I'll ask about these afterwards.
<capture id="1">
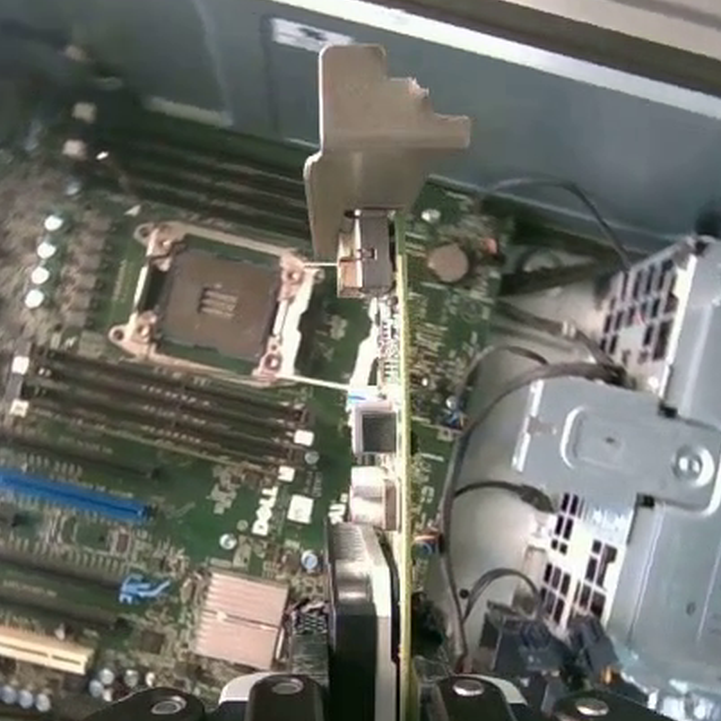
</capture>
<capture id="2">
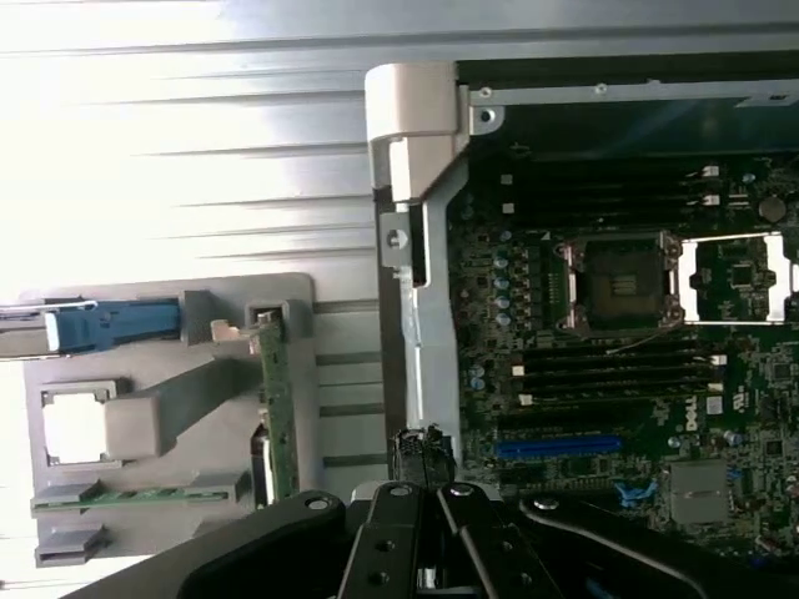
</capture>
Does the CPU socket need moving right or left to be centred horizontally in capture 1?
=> right
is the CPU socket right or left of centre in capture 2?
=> right
